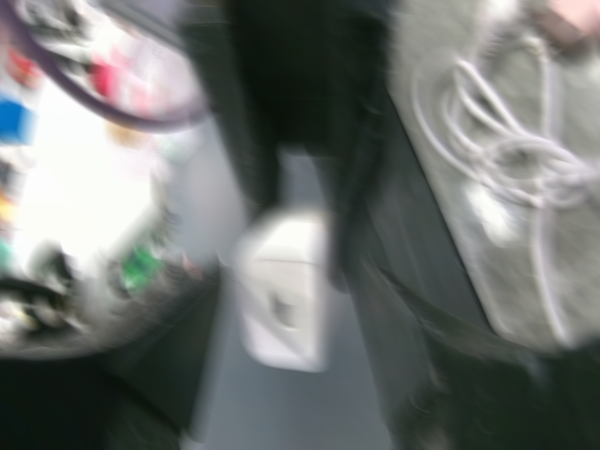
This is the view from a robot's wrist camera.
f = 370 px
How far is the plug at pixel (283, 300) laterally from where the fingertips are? left by 0.4 centimeters
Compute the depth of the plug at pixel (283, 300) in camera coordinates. about 14.6 centimeters
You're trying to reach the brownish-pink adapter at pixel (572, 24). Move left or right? right
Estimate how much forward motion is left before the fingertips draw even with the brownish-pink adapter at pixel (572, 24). about 20.7 centimeters
